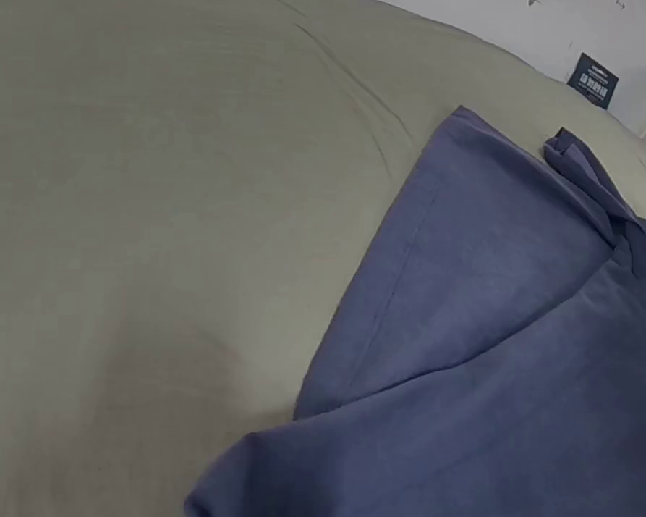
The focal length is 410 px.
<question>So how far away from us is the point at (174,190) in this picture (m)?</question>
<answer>Around 0.202 metres</answer>
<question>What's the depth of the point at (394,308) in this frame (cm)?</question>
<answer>Around 18.7 centimetres</answer>
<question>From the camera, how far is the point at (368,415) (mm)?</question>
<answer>Around 142 millimetres</answer>
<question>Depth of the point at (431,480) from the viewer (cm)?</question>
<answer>Around 14.3 centimetres</answer>
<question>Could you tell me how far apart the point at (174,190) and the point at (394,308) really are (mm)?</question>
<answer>Around 123 millimetres</answer>
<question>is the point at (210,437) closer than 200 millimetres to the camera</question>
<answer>Yes</answer>
